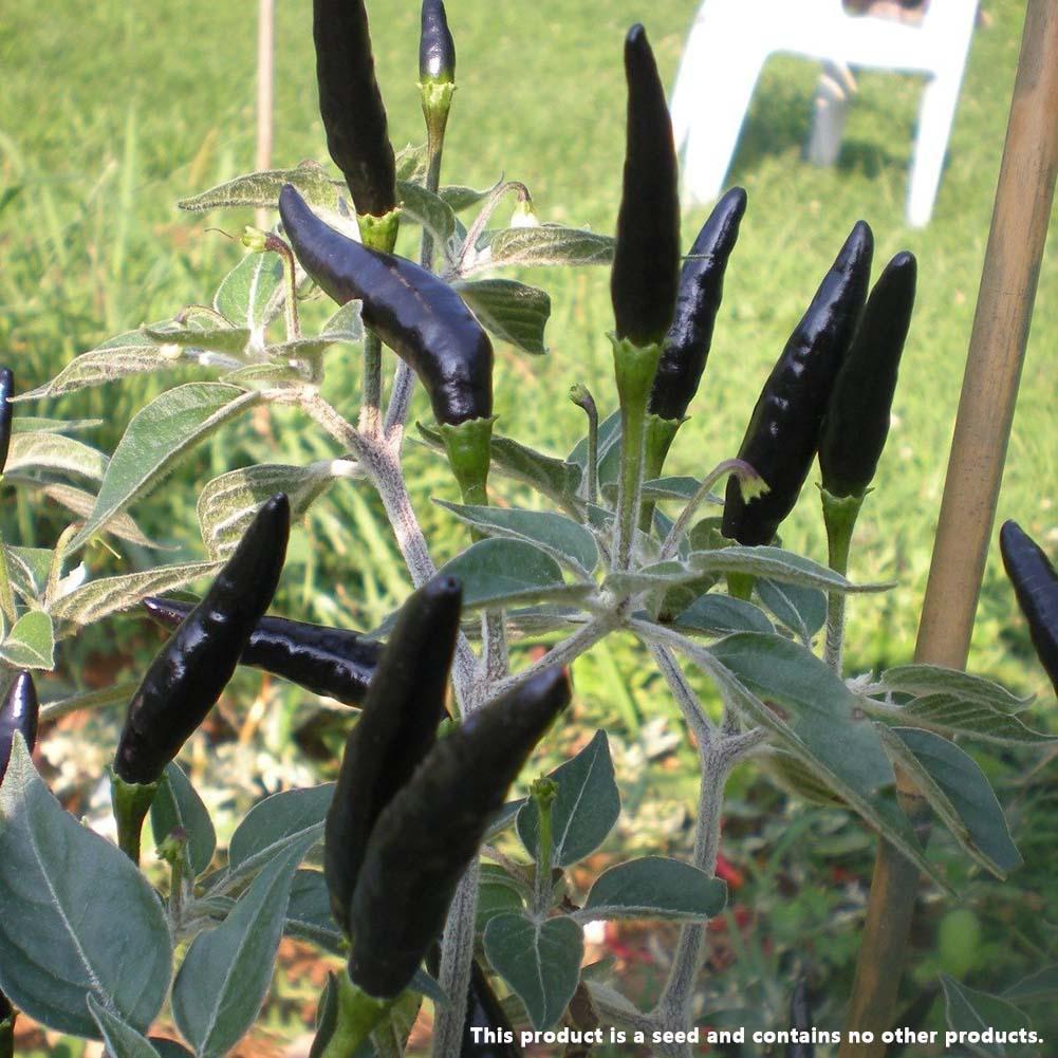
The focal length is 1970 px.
[request] How far off is the green leaf at column 809, row 724 from whoever took this picture, in cm? Digits only.
[reply] 35.8
[request] camera to the green pepper stem at column 632, row 437 distance pls
Use cm. Digits only.
[reply] 38.1
[request] depth of the long black pepper pod at column 390, row 729
Use cm. Digits only.
[reply] 30.6
[request] How far apart, point to point, are the plant stem at column 839, row 565 and the green leaf at column 809, row 724, in cm? Digits only.
[reply] 8.5
[request] Tell me the distance between the small green leaflet at column 161, row 443 and the long black pepper pod at column 390, row 729. Use cm. Digits only.
[reply] 11.6
[request] depth from camera for the small green leaflet at column 161, row 443
Use cm. Digits only.
[reply] 39.7
